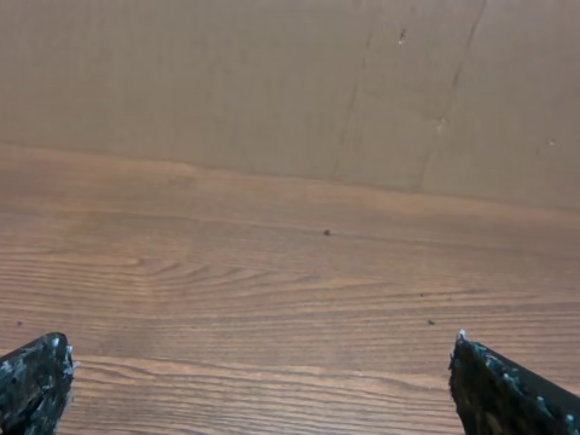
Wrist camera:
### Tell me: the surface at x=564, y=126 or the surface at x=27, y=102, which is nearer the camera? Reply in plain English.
The surface at x=27, y=102, by the look of it.

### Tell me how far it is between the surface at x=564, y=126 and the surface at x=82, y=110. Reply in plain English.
Just about 74.9 cm.

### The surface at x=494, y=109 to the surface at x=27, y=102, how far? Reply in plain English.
I get 70.3 cm.

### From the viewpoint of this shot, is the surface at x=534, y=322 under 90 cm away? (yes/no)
yes

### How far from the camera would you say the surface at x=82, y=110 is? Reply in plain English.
About 56.1 cm.

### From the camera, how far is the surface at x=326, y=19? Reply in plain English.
53.7 cm, roughly.

